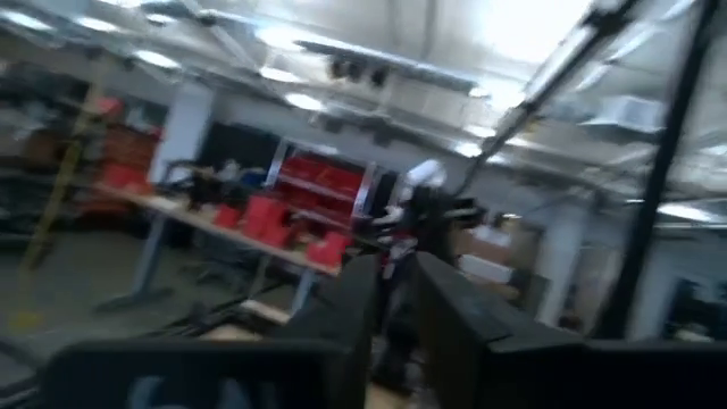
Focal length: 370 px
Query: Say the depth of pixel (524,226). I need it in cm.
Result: Its depth is about 421.1 cm.
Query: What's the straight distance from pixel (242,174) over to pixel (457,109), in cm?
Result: Around 266.6 cm.
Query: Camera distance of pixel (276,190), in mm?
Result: Approximately 4371 mm.
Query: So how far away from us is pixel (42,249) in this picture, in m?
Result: Close to 3.265 m.
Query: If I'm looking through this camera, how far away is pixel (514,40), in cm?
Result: Close to 275.8 cm.
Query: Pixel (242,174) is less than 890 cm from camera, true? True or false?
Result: True
